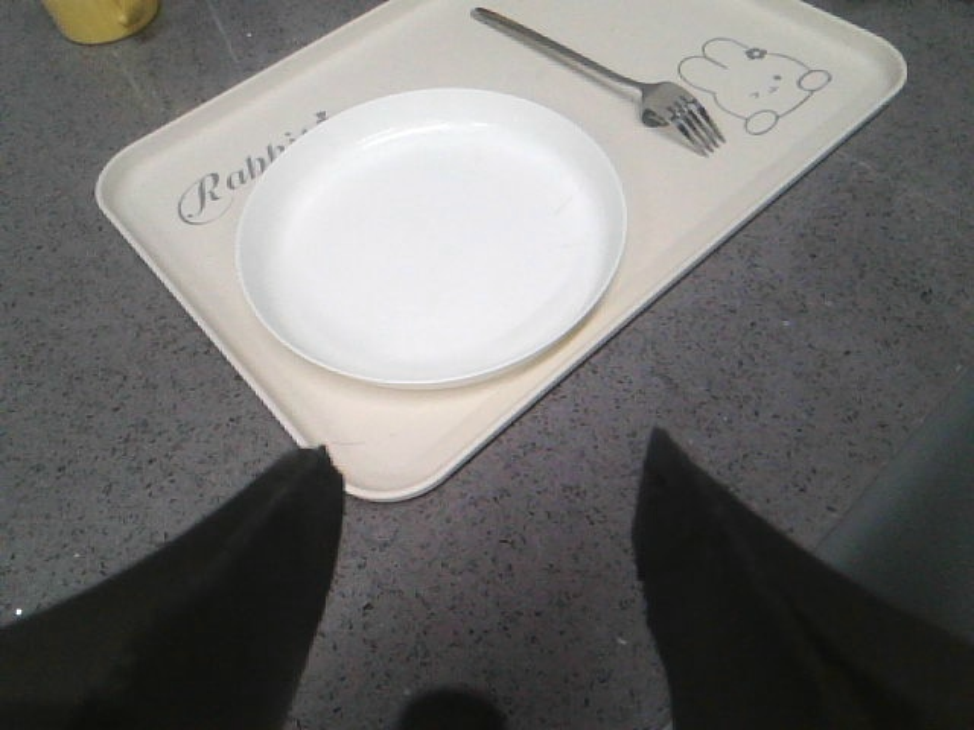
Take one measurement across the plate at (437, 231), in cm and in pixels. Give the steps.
Real size ≈ 18.2 cm
Edges: (238, 238), (624, 238)
Size in the image = 624 − 238 = 386 px
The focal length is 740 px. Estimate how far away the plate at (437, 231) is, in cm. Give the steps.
Distance from the camera = focal length × real size ÷ size in the image = 740 × 18.2 ÷ 386 = 34.9 cm
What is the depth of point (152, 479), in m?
0.310
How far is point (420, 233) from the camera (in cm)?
37.0
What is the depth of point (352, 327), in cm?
34.2
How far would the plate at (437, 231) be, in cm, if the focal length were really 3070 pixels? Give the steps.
Distance from the camera = focal length × real size ÷ size in the image = 3070 × 18.2 ÷ 386 = 144.8 cm
